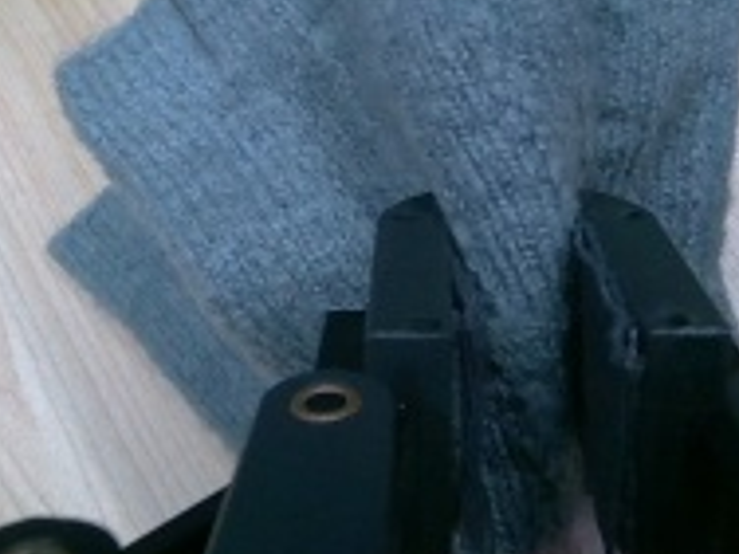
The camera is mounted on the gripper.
From pixel [33, 383], how far is pixel [343, 481], in centimetres? Number only. -> 16.7
Give an estimate of the distance between pixel [25, 288] and pixel [446, 485]. (Unit: centimetres) Number only. -> 16.5
farther from camera: pixel [446, 485] or pixel [304, 221]? -> pixel [304, 221]
Where along the depth axis is pixel [25, 288], counting from the camera, in centimetres? Number only. -> 21.6
Compared with pixel [343, 481], is pixel [560, 214] closer to the camera? True or false? -> false
More than 40 centimetres between the camera and pixel [33, 383]? True or false? -> false
